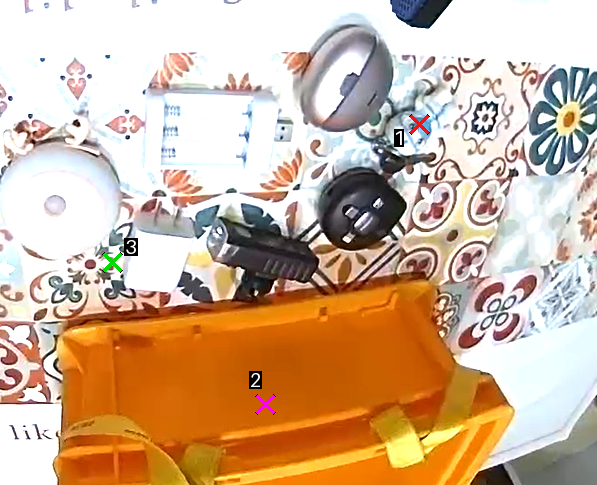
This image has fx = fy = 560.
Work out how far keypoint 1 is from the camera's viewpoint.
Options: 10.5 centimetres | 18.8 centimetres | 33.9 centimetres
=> 33.9 centimetres
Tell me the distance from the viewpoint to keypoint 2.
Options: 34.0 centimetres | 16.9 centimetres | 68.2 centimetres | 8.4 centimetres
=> 34.0 centimetres
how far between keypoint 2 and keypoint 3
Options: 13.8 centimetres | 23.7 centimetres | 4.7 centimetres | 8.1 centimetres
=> 13.8 centimetres
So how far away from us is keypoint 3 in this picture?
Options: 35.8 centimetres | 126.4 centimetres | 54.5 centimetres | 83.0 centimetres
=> 35.8 centimetres
